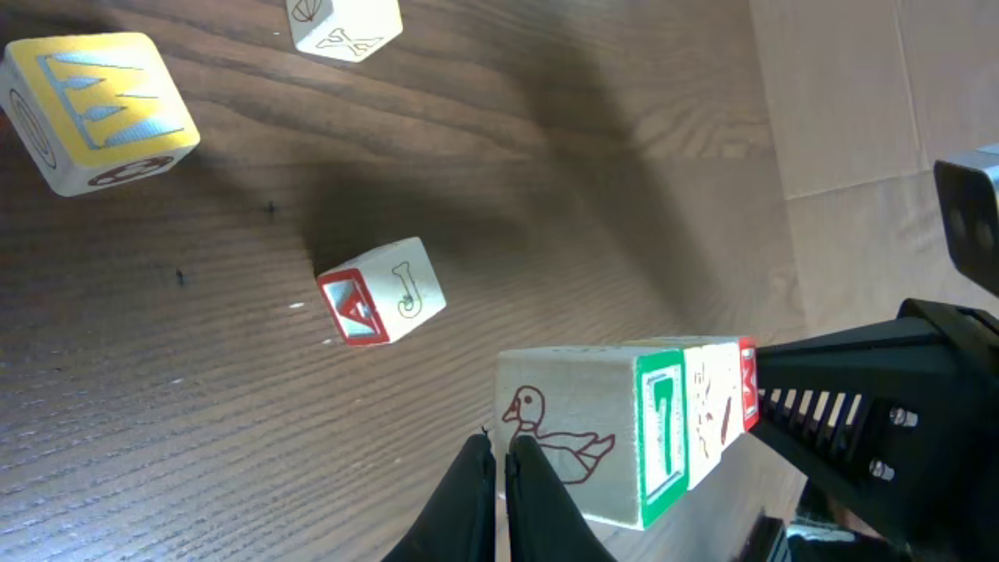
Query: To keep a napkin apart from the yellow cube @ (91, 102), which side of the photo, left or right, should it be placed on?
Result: right
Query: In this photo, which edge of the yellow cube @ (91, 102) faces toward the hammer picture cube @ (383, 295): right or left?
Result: right
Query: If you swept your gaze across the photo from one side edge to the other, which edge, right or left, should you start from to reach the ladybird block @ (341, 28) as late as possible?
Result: right
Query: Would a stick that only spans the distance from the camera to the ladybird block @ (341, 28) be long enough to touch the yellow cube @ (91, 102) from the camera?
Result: yes
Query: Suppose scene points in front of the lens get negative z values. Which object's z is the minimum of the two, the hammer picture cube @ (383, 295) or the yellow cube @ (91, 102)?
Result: the hammer picture cube
